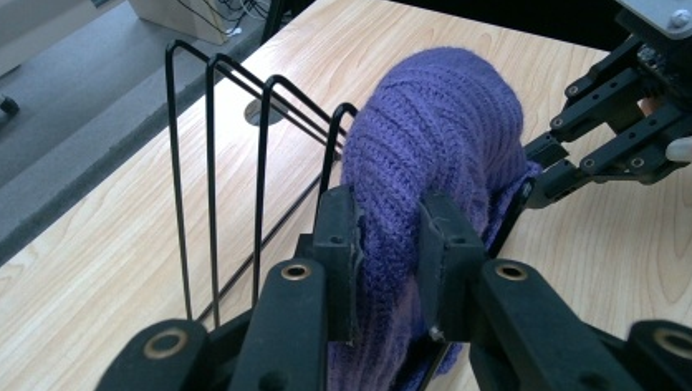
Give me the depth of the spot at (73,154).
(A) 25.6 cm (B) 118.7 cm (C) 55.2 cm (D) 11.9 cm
B
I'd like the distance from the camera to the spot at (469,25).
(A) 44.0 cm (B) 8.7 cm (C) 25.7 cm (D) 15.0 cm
A
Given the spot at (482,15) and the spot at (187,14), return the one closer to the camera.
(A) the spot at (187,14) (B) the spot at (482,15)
B
